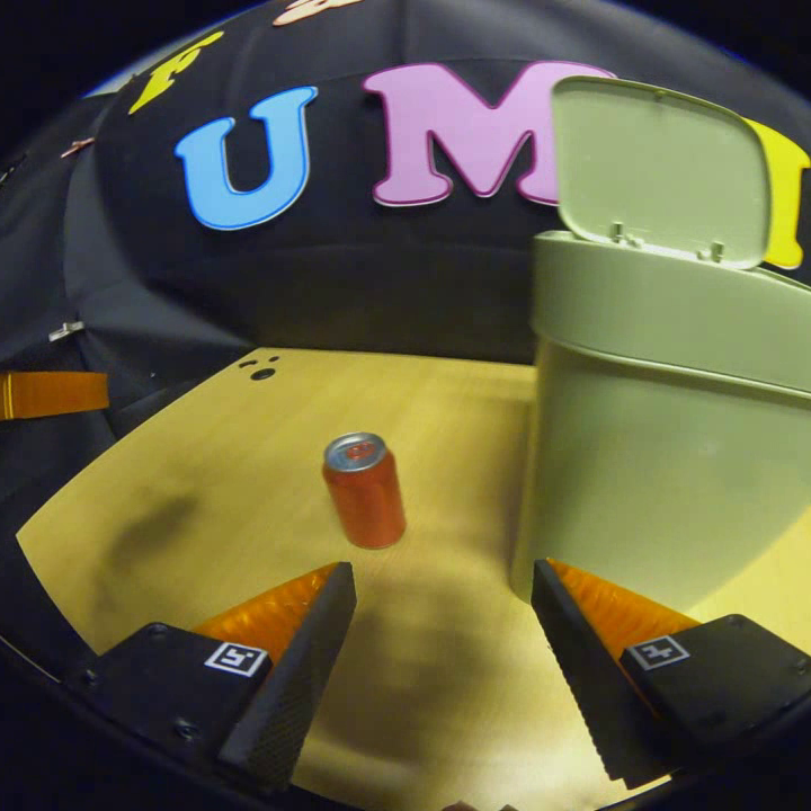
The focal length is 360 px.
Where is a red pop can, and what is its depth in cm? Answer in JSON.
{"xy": [364, 491], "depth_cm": 28.5}
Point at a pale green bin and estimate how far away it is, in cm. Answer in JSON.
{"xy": [674, 451], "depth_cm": 12.9}
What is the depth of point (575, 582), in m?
0.11
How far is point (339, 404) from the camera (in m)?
0.58
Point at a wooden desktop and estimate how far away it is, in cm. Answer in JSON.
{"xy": [222, 506], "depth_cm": 37.8}
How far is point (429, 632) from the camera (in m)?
0.25
